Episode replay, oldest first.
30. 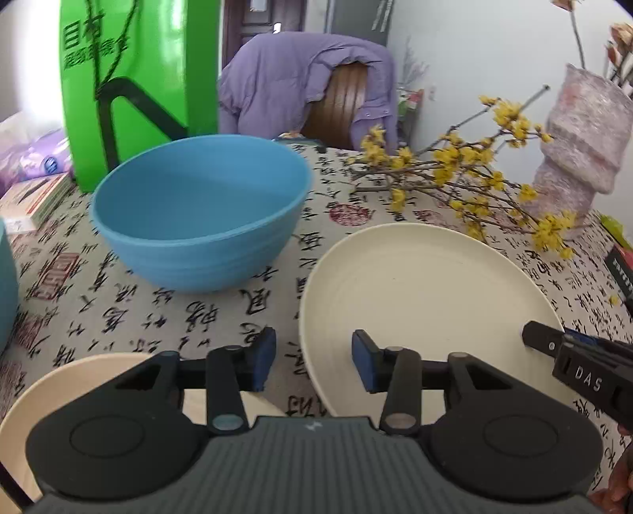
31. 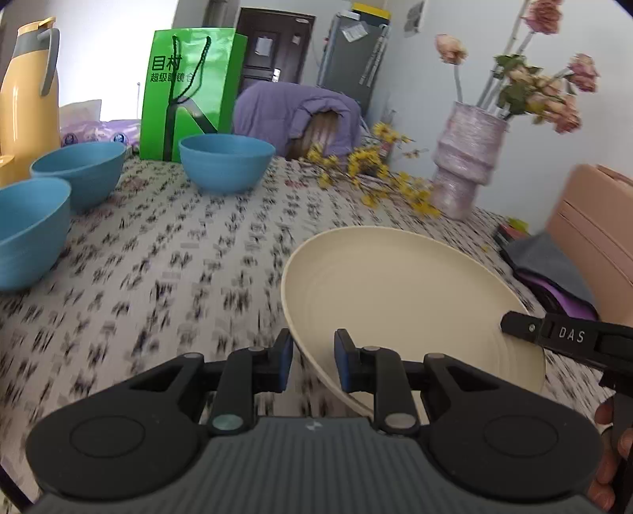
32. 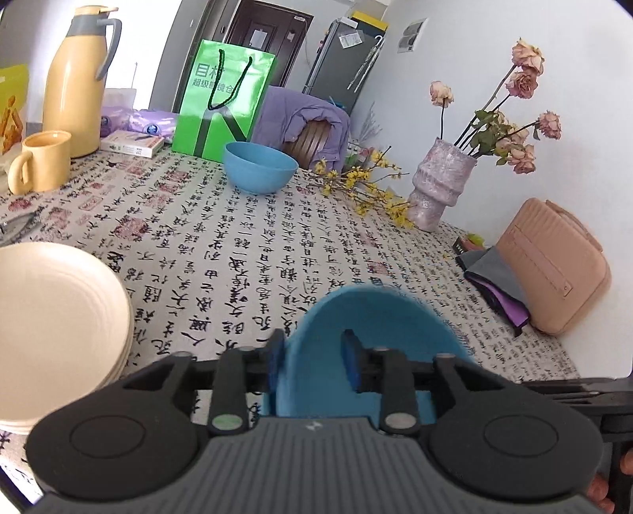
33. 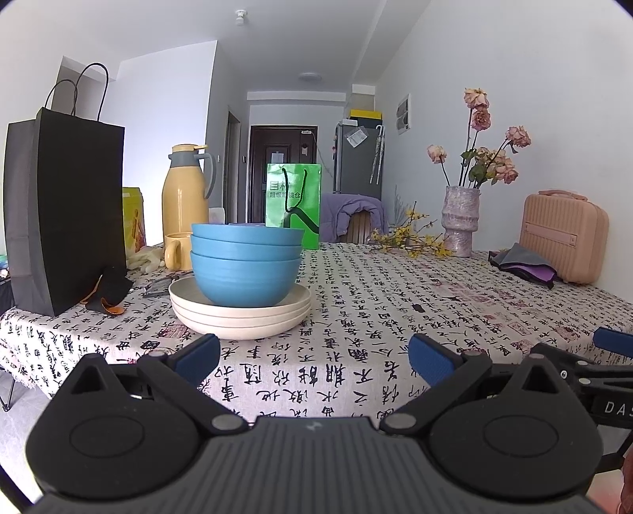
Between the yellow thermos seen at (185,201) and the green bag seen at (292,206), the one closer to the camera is the yellow thermos.
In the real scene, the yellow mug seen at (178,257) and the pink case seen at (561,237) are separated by 1.016 meters, point to point.
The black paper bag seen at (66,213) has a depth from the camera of 0.348 meters.
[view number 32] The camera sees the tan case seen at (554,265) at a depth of 0.509 meters.
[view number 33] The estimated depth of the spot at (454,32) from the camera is 1.290 meters.
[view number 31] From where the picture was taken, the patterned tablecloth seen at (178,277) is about 0.253 meters away.
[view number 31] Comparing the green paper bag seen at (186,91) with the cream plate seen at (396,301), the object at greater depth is the green paper bag.
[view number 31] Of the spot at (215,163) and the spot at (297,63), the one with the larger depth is the spot at (297,63).
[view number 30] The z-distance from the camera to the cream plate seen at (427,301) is 0.209 meters.
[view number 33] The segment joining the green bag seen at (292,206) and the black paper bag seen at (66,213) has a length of 0.668 meters.
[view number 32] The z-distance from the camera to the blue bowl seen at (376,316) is 0.203 meters.
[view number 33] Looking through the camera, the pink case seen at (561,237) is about 0.627 meters away.
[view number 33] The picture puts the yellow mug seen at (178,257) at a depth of 0.620 meters.
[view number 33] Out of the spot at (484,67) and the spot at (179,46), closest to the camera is the spot at (484,67).
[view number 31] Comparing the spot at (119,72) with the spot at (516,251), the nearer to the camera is the spot at (516,251).
